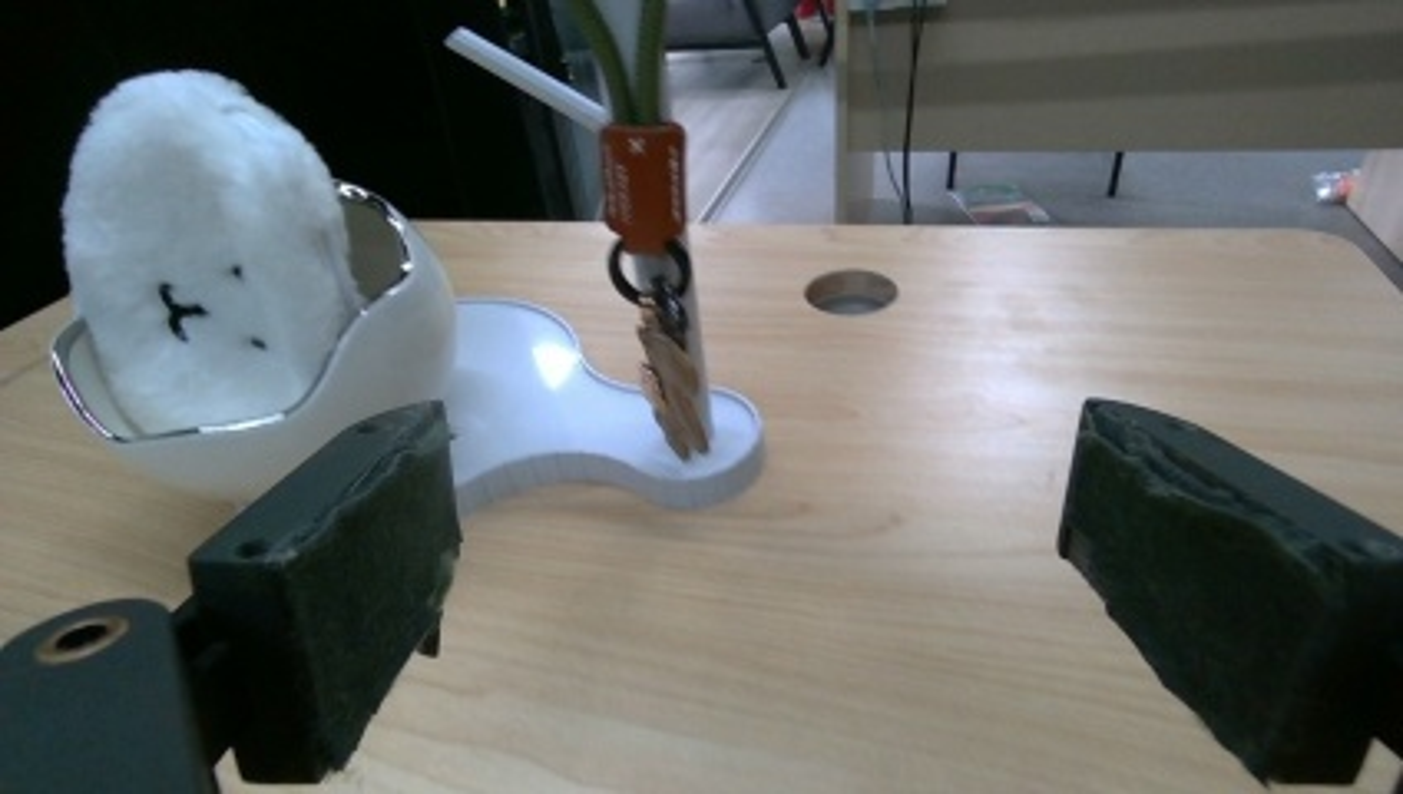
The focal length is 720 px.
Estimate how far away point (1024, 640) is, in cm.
21.7
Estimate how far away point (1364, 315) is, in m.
0.326
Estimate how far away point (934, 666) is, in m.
0.214
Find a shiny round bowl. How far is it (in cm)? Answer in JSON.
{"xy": [220, 461], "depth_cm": 24.0}
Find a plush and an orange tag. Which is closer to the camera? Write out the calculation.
Plush: at (206, 249), depth ~ 24.9 cm
Orange tag: at (646, 150), depth ~ 20.1 cm
Depths: 20.1 < 24.9
Closer: orange tag
